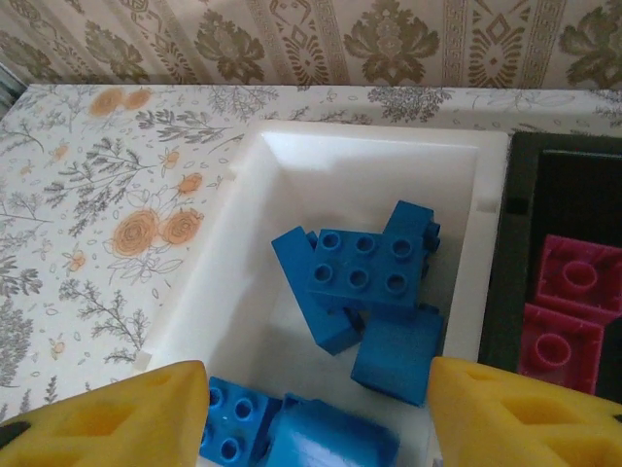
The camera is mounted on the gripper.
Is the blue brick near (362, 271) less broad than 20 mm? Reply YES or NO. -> NO
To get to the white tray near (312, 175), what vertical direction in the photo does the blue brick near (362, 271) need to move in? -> Up
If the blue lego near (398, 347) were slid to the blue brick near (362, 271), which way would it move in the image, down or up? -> Up
